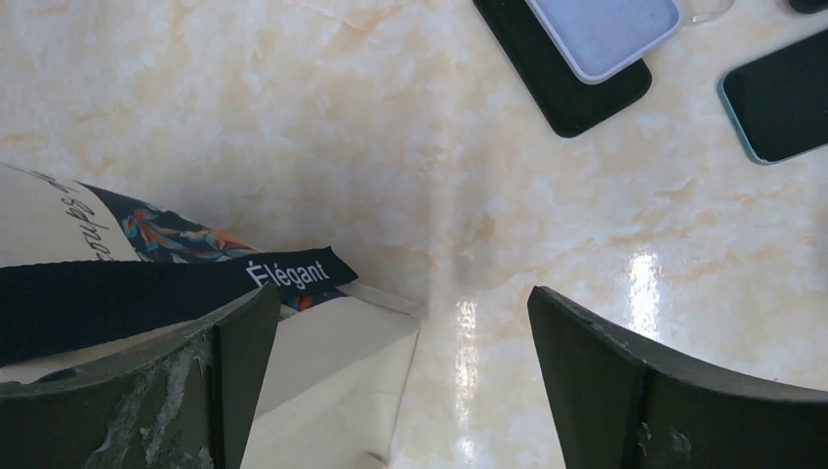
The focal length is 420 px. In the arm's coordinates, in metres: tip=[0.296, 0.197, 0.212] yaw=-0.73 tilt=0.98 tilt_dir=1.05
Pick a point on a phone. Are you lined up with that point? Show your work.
Phone: at (774, 90)
Going straight down, the gripper lands at: (477, 282)
Error right in the picture ≈ 0.204 m
Error up in the picture ≈ 0.132 m
Picture right, in the arm's axes = (cos(yaw), sin(yaw)) = (cos(-0.73), sin(-0.73)) = (0.745, -0.667)
Picture up, in the arm's axes = (-sin(yaw), cos(yaw)) = (0.667, 0.745)
Move = error right * picture right + error up * picture up = 0.204 * (0.745, -0.667) + 0.132 * (0.667, 0.745) = (0.240, -0.038) m
New position = tip + move = (0.296, 0.197) + (0.240, -0.038) = (0.536, 0.159) m
Distance to move = sqrt(0.240^2 + (-0.038)^2) = 0.243 m
Lined up (within 0.02 m)? 0.243 >= 0.02, so no
